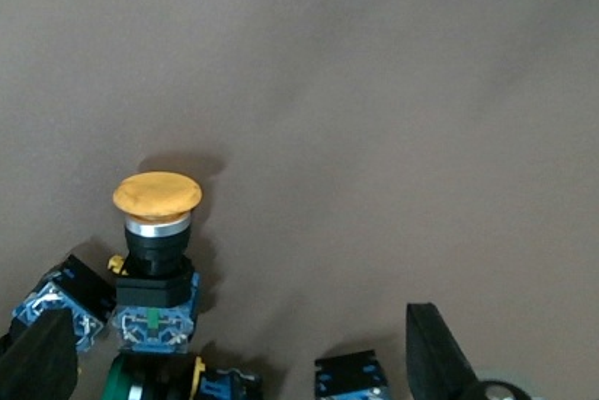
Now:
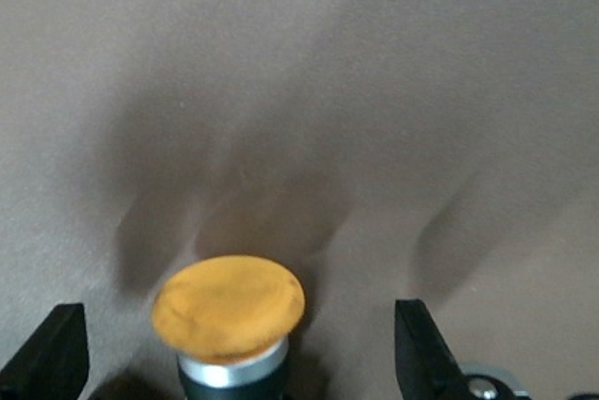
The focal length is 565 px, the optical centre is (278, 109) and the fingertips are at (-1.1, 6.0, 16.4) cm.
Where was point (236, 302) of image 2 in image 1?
[162, 192]
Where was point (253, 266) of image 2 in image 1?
[174, 177]
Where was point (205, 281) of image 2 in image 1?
[146, 181]
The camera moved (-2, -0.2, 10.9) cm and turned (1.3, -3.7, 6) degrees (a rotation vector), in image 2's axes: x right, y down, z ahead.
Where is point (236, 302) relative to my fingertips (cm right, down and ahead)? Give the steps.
Same point in image 1: (162, 192)
Lens distortion: small
Corrected for the turn = (162, 192) rotated by (-1.3, 3.7, -6) degrees = (209, 214)
Disparity in y = 214 - 302 = -88 px
Pixels from centre = 214 - 109 = 105 px
Depth = (focal length · move down - pixels from centre · move ahead) / disparity = (565 · (-0.2) - 105 · 10.9) / (-88) = (-113 - 1144.5) / (-88) = -1257.5 / (-88) = 14.3 cm
Right of the camera = (x - centre x) · depth / focal length = (236 - 278) · 14.3 / 565 = -1.1 cm
Down from the camera = (y - centre y) · depth / focal length = (302 - 109) · 14.3 / 565 = 4.9 cm
From the fingertips = (right, down, depth) - fingertips = (-1.1, 4.9, 14.3) - (-1.1, 6.0, 16.4) = (0.0, -1.1, -2.1) cm
Is that point where the fingertips would close? maybe
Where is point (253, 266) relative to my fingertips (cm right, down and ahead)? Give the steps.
Same point in image 1: (174, 177)
Lens distortion: small
Corrected for the turn = (174, 177) rotated by (-1.3, 3.7, -6) degrees = (219, 198)
Disparity in y = 198 - 266 = -68 px
Pixels from centre = 198 - 109 = 89 px
Depth = (focal length · move down - pixels from centre · move ahead) / disparity = (565 · (-0.2) - 89 · 10.9) / (-68) = (-113 - 970.1) / (-68) = -1083.1 / (-68) = 15.9 cm
Right of the camera = (x - centre x) · depth / focal length = (253 - 278) · 15.9 / 565 = -0.7 cm
Down from the camera = (y - centre y) · depth / focal length = (266 - 109) · 15.9 / 565 = 4.4 cm
From the fingertips = (right, down, depth) - fingertips = (-0.7, 4.4, 15.9) - (-1.1, 6.0, 16.4) = (0.4, -1.6, -0.5) cm
Is that point where the fingertips would close? maybe
